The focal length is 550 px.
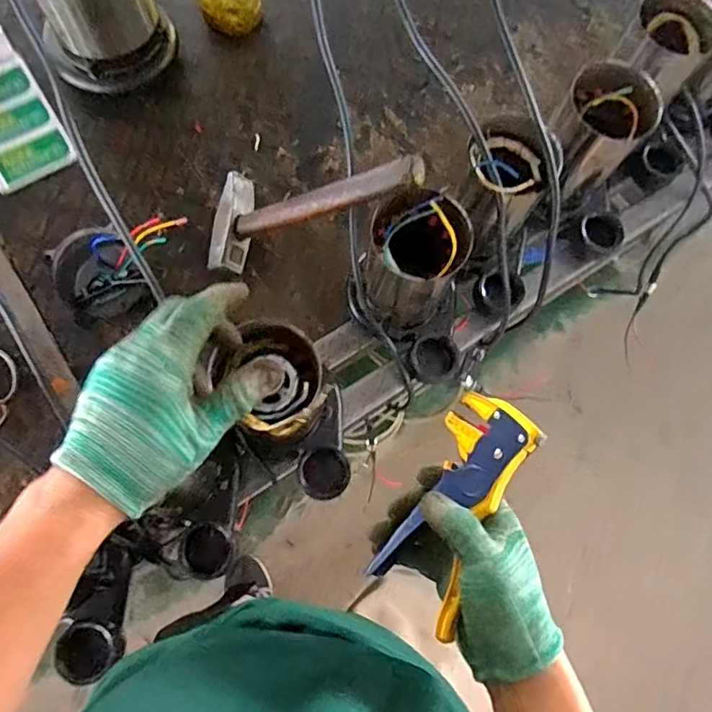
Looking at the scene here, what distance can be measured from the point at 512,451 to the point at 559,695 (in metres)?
0.152

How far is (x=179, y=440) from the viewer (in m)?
0.332

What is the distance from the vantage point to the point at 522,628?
1.142 ft

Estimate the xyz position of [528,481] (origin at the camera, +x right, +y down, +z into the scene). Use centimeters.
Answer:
(43.9, 31.8, 139.8)

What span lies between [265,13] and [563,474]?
122.5 cm

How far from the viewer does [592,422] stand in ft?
4.780

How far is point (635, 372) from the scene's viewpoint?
1.459 meters

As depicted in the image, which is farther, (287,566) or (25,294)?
(287,566)

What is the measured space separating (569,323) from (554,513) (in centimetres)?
50.3

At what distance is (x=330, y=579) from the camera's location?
126.1 centimetres

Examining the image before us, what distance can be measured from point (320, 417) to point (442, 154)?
38.0 cm

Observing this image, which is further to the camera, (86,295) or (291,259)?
(291,259)

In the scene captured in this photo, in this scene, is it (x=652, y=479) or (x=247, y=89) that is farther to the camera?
(x=652, y=479)

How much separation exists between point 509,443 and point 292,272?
0.355 metres

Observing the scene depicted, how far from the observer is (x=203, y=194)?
67.5 centimetres

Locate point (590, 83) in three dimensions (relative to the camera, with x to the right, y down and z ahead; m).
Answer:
(0.234, -0.271, 0.547)

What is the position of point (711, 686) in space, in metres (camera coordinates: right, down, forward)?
(0.843, 0.783, 1.301)

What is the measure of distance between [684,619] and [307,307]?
4.272 ft

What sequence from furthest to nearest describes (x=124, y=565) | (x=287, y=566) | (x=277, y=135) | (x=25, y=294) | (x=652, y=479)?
(x=652, y=479) > (x=287, y=566) > (x=277, y=135) > (x=25, y=294) > (x=124, y=565)

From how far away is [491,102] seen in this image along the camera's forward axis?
0.725 metres

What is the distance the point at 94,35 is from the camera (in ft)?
2.129

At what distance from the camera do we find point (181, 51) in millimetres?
712

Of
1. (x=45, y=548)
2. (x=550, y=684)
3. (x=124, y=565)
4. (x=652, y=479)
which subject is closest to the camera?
(x=45, y=548)
